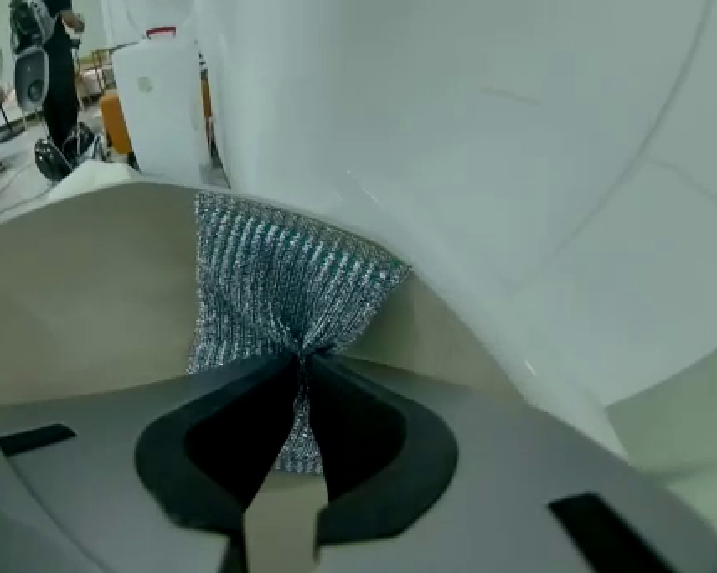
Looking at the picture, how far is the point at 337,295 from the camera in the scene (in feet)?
0.409

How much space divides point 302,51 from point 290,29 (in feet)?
0.182

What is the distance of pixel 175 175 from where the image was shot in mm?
821

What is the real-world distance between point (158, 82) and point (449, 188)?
1.007 metres

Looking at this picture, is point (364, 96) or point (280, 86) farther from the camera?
point (280, 86)

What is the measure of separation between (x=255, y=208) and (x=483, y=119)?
14.2 cm

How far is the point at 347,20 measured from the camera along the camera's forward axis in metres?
0.160

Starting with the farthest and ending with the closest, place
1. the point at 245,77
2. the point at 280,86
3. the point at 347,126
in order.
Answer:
the point at 245,77, the point at 280,86, the point at 347,126

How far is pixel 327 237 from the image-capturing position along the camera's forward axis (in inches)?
4.79

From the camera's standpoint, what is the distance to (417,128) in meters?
0.166

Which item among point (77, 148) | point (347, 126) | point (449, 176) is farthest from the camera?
point (77, 148)

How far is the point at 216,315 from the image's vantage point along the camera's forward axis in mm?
114

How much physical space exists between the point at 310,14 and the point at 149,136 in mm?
906

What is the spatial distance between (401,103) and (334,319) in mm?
169

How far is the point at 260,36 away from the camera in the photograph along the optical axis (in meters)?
0.306

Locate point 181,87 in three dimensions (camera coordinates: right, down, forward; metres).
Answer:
(-0.604, -0.684, 0.570)

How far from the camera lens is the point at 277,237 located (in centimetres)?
11.4

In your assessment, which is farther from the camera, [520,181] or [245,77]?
[245,77]

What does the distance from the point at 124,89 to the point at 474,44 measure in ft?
3.498

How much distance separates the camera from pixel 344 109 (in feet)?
0.730

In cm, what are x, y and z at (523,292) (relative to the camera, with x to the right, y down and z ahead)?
(10.3, 0.7, 15.2)

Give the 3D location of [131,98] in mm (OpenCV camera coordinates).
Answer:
(-776, -632, 495)
